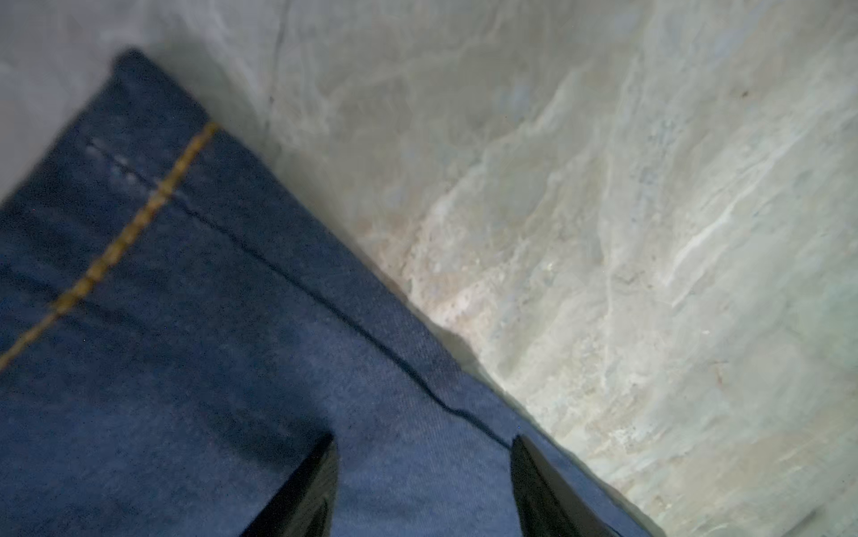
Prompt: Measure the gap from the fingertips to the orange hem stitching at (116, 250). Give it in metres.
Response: Approx. 0.089 m

